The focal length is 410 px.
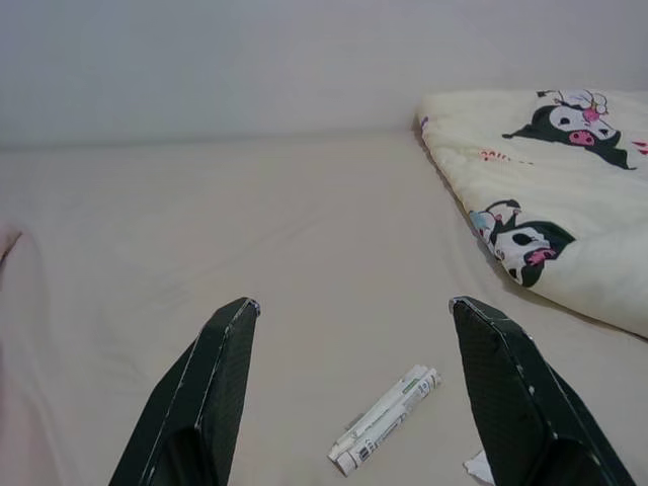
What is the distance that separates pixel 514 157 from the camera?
0.720 metres

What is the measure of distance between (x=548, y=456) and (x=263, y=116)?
86.3 centimetres

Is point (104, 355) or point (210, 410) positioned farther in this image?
point (104, 355)

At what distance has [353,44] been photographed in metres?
0.816

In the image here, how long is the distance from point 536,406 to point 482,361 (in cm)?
2.3

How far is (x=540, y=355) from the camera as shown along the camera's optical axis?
8.0cm

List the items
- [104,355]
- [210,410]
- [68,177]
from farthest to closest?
[68,177] > [104,355] > [210,410]

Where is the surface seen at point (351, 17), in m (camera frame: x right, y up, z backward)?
(0.045, 0.439, -0.797)

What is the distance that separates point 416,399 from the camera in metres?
0.415

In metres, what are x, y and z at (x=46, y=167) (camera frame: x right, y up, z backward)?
(-0.549, 0.146, -0.792)

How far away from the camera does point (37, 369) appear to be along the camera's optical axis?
452 mm

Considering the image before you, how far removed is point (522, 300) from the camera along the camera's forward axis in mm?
527

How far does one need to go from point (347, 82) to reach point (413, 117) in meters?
0.166

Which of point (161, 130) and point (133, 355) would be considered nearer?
point (133, 355)

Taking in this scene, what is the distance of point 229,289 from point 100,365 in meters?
0.169

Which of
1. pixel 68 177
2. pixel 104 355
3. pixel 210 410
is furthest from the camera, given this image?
pixel 68 177

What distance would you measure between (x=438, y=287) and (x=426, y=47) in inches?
21.23

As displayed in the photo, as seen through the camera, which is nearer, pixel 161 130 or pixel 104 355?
pixel 104 355

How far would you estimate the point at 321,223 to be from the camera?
26.01 inches

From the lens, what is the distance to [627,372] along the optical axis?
1.469 feet

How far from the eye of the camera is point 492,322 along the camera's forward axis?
0.299ft

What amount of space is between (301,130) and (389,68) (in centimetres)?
22.1

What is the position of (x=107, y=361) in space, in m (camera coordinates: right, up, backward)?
(-0.250, -0.135, -0.462)
